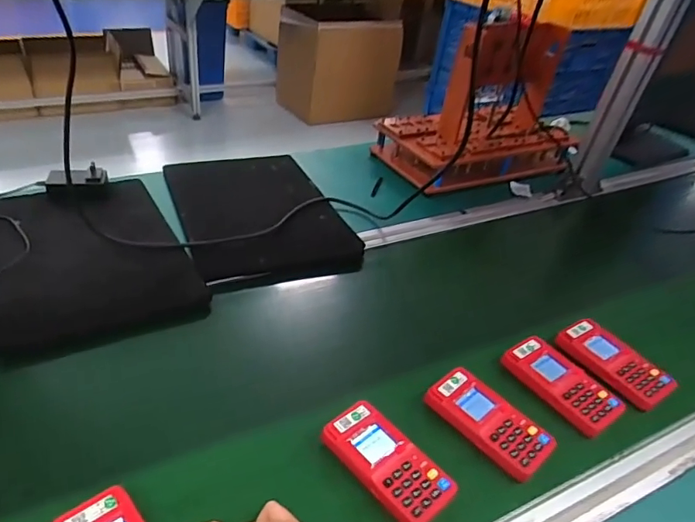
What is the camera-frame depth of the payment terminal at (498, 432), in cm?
52.0
